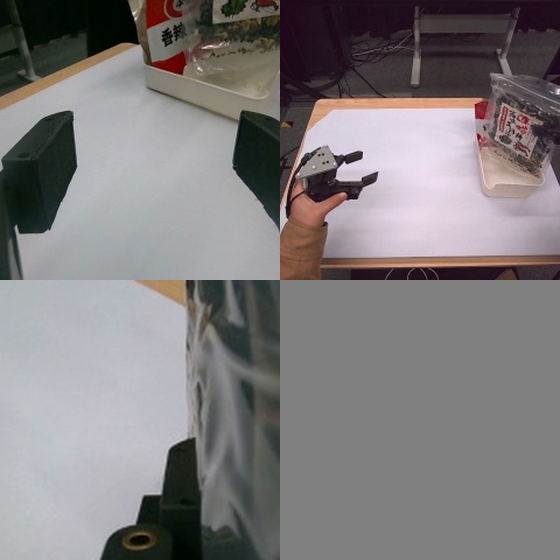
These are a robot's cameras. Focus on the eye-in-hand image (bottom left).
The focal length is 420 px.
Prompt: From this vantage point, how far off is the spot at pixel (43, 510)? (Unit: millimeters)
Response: Looks like 373 mm.

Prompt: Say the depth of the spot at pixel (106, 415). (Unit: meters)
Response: 0.439 m.

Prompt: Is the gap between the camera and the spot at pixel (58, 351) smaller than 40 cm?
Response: No.

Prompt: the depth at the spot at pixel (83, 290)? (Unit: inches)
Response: It's 23.5 in away.

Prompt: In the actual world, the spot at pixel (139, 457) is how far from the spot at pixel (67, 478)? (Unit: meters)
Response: Close to 0.067 m.

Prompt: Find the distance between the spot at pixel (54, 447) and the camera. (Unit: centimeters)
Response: Looks like 41.8 cm.

